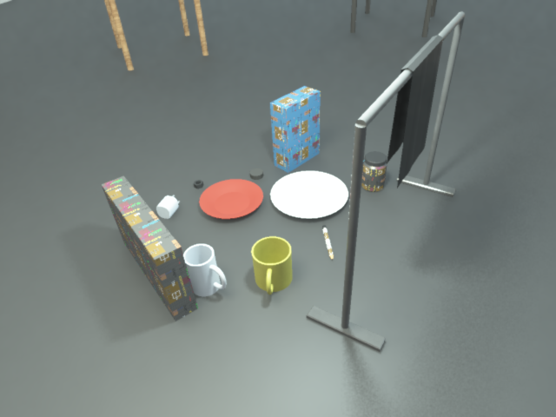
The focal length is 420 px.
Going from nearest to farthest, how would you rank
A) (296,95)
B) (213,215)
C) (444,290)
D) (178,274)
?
1. (178,274)
2. (444,290)
3. (213,215)
4. (296,95)

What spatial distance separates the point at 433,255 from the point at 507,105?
2.923 ft

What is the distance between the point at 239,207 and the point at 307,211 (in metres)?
0.189

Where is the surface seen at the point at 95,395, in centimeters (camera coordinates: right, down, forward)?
(-33.4, 34.4, 77.2)

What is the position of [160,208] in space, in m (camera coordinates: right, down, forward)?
(-0.318, -0.001, 1.134)

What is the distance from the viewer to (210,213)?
1.134 m

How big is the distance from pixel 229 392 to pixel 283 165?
0.713 metres

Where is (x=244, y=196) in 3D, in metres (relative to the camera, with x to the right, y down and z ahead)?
(-0.096, -0.034, 1.207)

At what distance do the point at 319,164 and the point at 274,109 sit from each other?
23.6 centimetres

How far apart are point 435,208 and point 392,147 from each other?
0.410 m

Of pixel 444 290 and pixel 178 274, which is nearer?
pixel 178 274

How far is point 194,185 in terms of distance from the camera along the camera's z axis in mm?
1256

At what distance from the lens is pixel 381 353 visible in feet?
2.649

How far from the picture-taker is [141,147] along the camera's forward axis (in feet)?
4.805

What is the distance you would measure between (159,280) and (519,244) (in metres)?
0.836

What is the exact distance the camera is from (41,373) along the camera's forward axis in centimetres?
81.3

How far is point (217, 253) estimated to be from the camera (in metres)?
1.041

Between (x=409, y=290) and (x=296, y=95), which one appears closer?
(x=409, y=290)

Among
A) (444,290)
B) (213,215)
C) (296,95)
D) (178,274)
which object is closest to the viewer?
(178,274)

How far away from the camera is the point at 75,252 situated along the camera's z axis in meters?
1.071

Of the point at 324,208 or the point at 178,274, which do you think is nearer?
the point at 178,274

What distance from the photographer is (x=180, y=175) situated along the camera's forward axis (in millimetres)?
1314

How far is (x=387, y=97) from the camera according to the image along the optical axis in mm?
609
